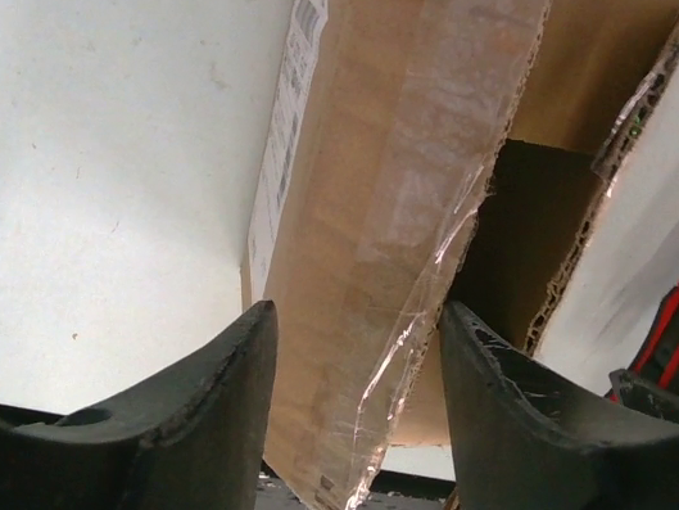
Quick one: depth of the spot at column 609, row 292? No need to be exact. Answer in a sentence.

The spot at column 609, row 292 appears at a camera distance of 386 millimeters.

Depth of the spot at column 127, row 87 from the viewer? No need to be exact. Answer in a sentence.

The z-distance from the camera to the spot at column 127, row 87 is 239 millimeters.

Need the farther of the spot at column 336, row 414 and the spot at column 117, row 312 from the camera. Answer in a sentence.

Ranking the spot at column 336, row 414 and the spot at column 117, row 312 by depth, the farther comes out as the spot at column 117, row 312.

